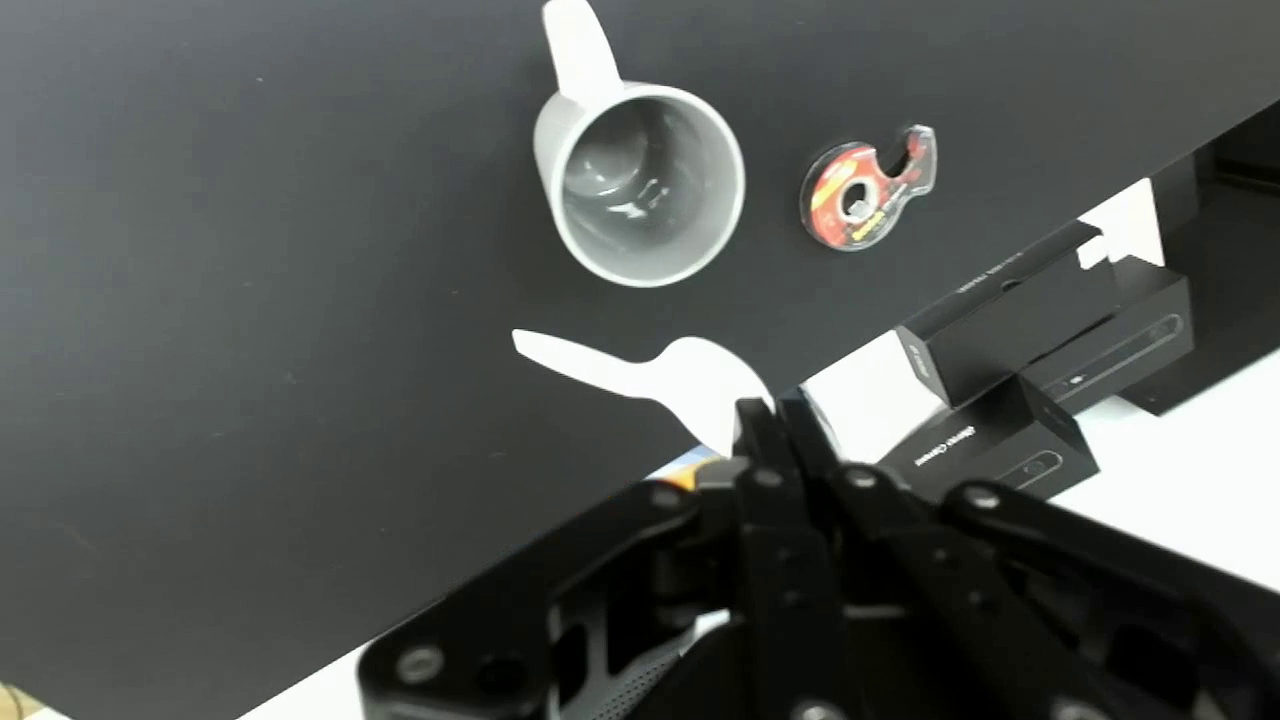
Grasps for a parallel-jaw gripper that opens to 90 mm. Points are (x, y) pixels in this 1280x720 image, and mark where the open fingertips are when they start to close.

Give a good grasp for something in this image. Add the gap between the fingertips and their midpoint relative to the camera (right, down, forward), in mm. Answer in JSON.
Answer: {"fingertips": [[853, 122], [875, 247]], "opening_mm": 88, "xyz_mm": [143, -114, 475]}

